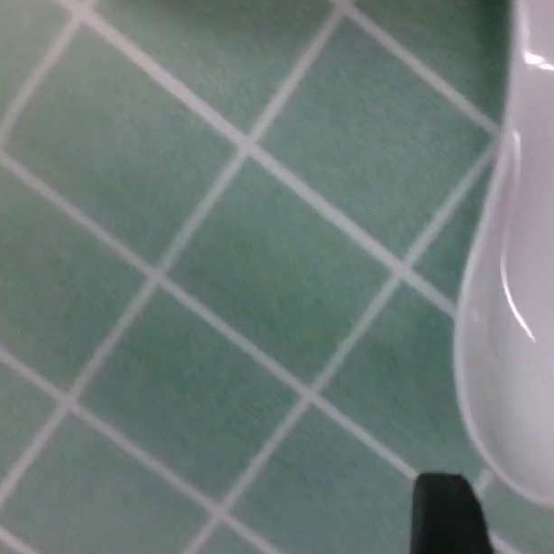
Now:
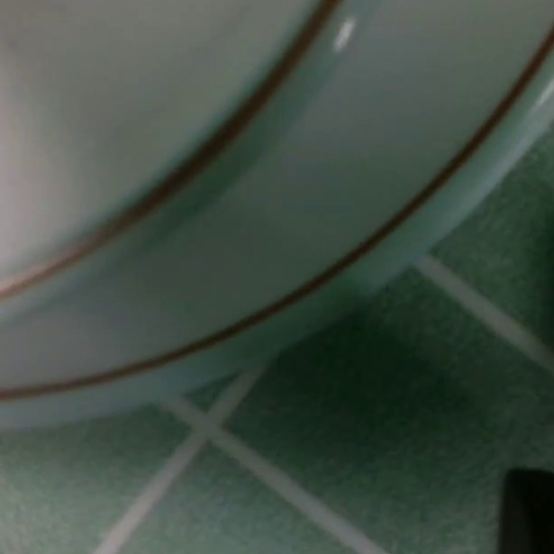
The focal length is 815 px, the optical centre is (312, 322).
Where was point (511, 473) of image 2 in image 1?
on the gripper
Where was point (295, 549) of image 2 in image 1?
[401, 94]
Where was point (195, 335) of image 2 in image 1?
out of view
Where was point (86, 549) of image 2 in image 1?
[271, 100]
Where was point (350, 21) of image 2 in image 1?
out of view
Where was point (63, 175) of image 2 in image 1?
out of view
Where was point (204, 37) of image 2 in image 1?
out of view
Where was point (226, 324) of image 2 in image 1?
out of view
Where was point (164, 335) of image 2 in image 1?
out of view
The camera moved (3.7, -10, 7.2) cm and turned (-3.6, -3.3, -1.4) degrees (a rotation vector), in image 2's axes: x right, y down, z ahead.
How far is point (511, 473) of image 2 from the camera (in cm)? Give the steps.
Same point in image 1: it moves with the camera, so can't triangulate
Estimated depth ≈ 11.2 cm
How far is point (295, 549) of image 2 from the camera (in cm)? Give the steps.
Same point in image 1: (401, 94)
Lens distortion: small
Corrected for the turn = (401, 94) rotated by (3.6, 3.3, 1.4) degrees = (457, 38)
Shift in y = 38 − 549 = -511 px
Pixels from centre = 38 − 322 = -284 px
Depth = (focal length × move down − pixels from centre × move ahead) / shift = (815 × (-10) − (-284) × 7.2) / (-511) = (-8150 − (-2044.8)) / (-511) = -6105.2 / (-511) = 11.9 cm
